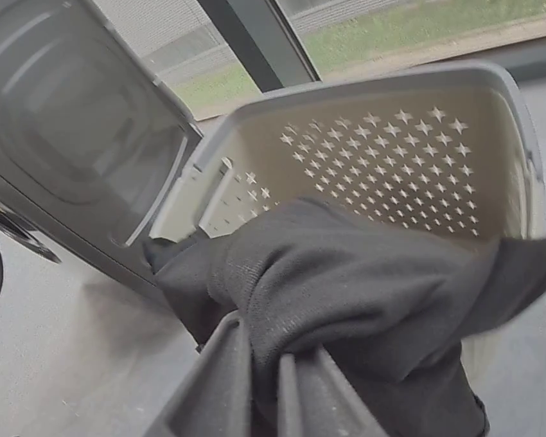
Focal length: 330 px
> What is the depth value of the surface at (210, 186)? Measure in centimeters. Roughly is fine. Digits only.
46
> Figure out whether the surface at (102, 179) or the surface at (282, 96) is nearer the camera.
surface at (282, 96)
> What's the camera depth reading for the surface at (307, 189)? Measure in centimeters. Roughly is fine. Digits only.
58
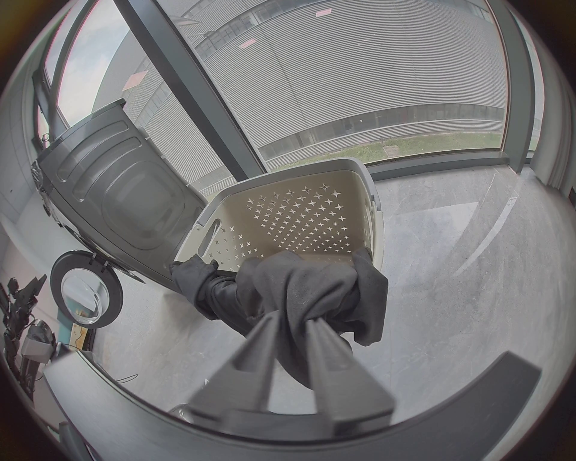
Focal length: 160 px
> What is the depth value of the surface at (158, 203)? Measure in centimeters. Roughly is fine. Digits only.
44
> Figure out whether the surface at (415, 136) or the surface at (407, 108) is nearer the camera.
surface at (407, 108)
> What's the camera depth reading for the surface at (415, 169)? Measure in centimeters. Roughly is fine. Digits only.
57
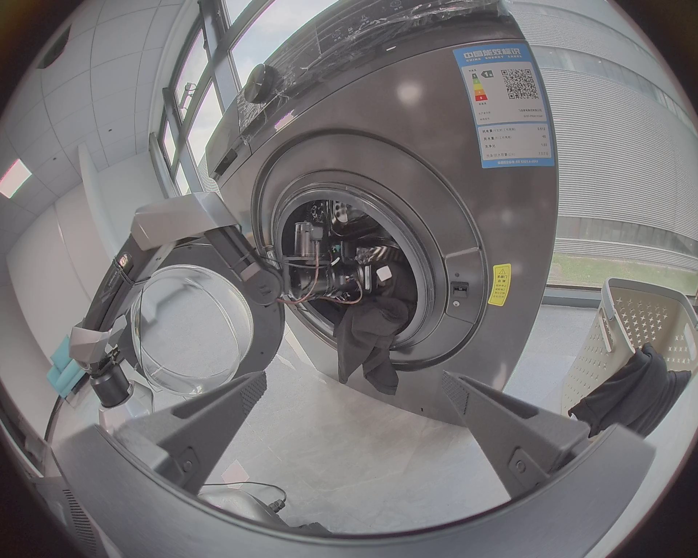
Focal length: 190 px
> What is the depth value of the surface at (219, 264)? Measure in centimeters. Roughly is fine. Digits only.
35
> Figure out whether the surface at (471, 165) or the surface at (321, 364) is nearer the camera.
surface at (471, 165)
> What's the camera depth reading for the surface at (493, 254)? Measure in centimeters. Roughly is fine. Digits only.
16
